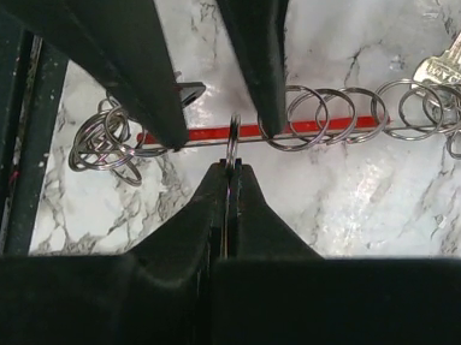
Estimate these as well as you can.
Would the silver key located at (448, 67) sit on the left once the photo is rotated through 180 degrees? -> yes
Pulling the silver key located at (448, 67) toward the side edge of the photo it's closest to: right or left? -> right
